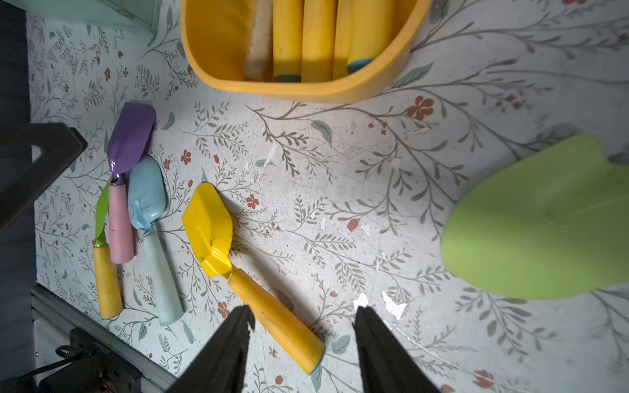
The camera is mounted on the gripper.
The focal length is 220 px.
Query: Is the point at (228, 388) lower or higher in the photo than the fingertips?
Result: lower
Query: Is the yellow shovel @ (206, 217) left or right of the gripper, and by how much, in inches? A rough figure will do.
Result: 4 inches to the left
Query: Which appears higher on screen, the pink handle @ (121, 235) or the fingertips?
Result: the pink handle @ (121, 235)
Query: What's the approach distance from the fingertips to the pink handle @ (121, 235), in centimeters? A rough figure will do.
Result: 17 centimeters
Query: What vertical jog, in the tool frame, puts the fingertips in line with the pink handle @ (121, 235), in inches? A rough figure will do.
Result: 4 inches down
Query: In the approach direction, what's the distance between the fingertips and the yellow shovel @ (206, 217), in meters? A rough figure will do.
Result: 0.12 meters
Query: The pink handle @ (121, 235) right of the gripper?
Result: no
